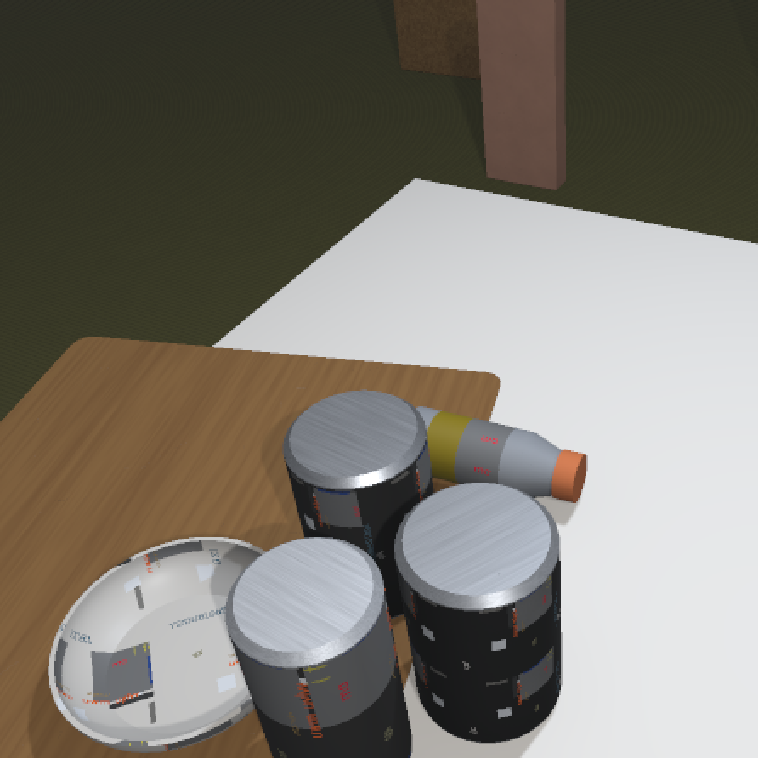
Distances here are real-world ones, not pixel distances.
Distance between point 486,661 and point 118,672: 0.212 meters
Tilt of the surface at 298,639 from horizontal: 0°
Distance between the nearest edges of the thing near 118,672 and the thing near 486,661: 0.059 meters
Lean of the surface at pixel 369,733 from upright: 0°
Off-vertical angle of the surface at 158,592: 52°
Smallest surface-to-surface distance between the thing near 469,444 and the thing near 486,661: 0.080 meters
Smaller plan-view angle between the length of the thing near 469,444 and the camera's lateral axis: 27°
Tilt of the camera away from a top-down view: 52°
